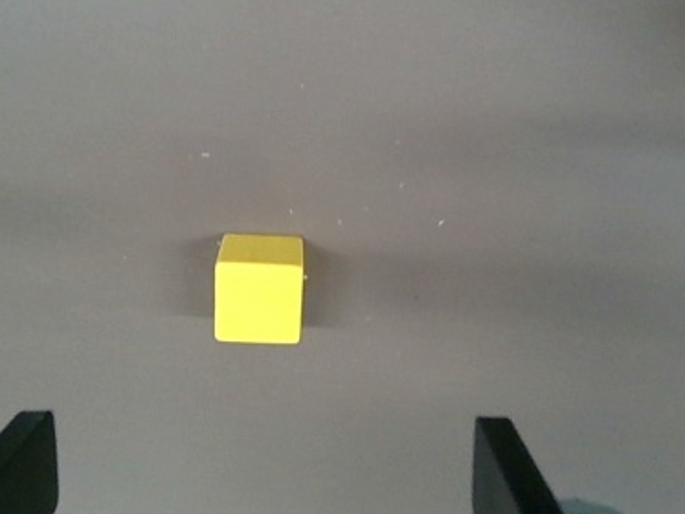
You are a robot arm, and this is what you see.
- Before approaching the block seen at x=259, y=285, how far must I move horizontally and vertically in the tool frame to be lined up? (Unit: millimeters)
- left: 20 mm; down: 30 mm
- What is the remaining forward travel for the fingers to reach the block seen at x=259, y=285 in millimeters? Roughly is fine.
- 237 mm
